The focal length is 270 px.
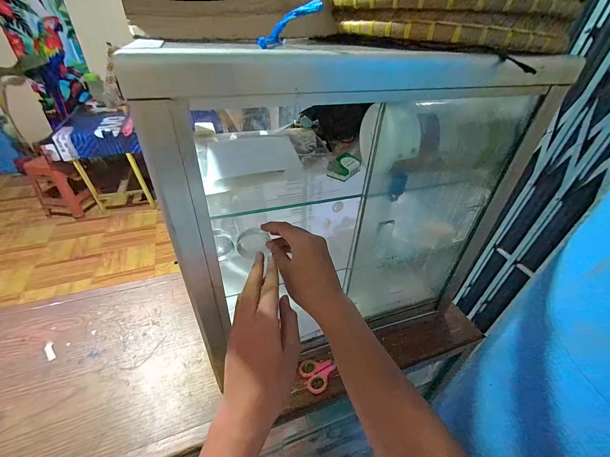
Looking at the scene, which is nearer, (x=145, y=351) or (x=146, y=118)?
(x=146, y=118)

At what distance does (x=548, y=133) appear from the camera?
2.379 feet

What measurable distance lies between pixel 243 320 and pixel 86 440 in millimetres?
362

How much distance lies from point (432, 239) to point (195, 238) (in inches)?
18.29

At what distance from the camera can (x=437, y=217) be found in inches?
21.43

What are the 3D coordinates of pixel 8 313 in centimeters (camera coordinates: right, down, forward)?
(-62.7, 17.9, 57.8)

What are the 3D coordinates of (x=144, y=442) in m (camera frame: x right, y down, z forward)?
(-0.246, 0.329, 0.420)

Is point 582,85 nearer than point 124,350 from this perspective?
No

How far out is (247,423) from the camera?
26.8cm

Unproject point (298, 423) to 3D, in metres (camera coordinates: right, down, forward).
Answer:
(-0.027, 0.825, 1.156)

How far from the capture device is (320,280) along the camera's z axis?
1.192 feet

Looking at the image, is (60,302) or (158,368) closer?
(158,368)

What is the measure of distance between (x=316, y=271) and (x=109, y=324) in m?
0.491

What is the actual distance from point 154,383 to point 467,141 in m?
0.636

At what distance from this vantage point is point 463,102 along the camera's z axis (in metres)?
0.339

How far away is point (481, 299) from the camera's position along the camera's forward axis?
3.287 ft

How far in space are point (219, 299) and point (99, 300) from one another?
0.458m

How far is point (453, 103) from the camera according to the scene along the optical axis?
0.338 m

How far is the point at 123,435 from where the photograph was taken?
0.423 meters

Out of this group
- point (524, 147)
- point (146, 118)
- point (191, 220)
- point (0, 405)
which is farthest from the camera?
point (0, 405)

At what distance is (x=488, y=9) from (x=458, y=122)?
0.116m

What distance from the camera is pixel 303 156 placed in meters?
0.410

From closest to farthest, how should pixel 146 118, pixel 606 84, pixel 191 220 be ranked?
pixel 146 118 < pixel 191 220 < pixel 606 84
